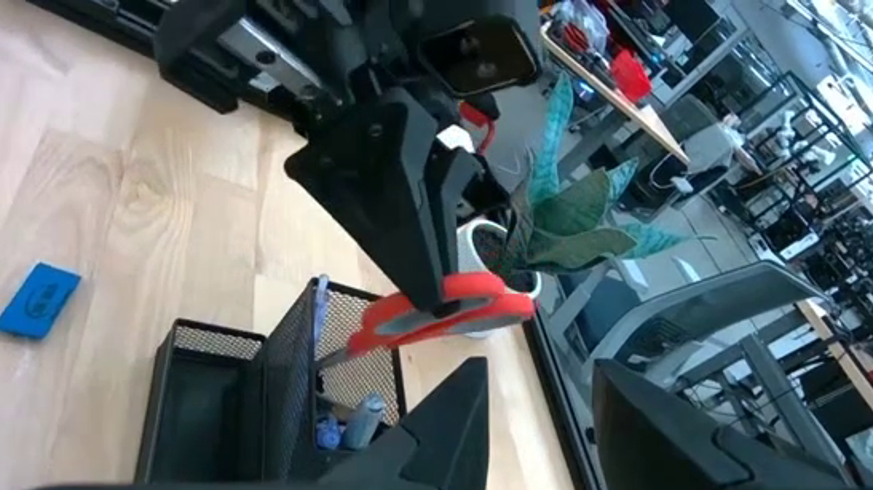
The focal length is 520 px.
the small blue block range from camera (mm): 263
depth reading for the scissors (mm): 193
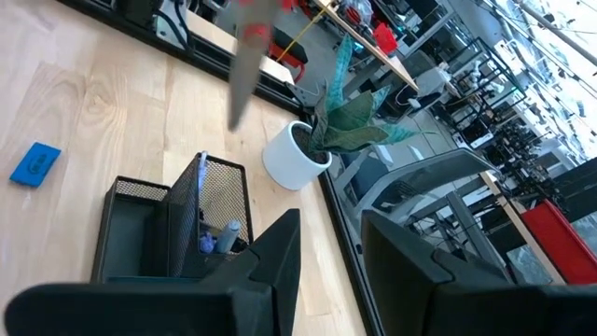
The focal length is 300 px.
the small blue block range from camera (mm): 267
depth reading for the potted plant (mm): 412
